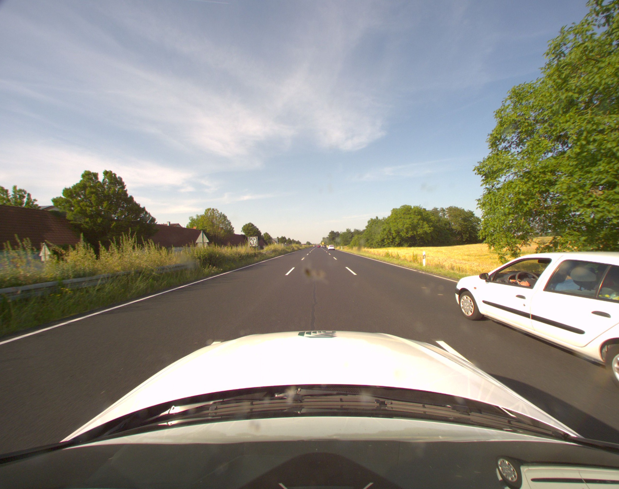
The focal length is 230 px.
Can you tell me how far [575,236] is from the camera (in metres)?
7.95

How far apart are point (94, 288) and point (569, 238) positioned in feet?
49.2

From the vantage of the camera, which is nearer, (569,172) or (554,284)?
(554,284)

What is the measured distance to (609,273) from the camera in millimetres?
2504

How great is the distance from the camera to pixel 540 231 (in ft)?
32.9

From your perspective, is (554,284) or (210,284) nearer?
(554,284)

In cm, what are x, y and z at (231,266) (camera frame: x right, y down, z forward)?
(-536, 147, 1506)

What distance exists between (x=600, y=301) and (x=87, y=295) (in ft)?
32.0

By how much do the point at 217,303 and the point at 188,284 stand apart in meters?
4.00

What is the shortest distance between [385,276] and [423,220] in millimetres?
52340

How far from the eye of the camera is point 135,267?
8.66 m

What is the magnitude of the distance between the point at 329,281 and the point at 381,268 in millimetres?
6243

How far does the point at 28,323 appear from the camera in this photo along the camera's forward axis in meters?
4.70

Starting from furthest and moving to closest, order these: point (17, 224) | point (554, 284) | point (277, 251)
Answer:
point (277, 251)
point (17, 224)
point (554, 284)

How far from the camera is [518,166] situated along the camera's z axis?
24.3 feet

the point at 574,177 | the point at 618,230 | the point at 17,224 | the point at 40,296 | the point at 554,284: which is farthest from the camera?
the point at 17,224

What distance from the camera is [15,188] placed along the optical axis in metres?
28.8

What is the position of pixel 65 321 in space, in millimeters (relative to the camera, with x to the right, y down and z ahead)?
(-5090, 1586, 4748)

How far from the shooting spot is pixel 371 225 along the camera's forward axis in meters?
78.2

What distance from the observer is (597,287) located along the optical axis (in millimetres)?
2564

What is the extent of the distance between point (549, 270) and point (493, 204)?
6219 millimetres

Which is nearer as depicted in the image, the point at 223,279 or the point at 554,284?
the point at 554,284

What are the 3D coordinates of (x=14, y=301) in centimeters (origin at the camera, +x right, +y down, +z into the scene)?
(-646, 124, 499)
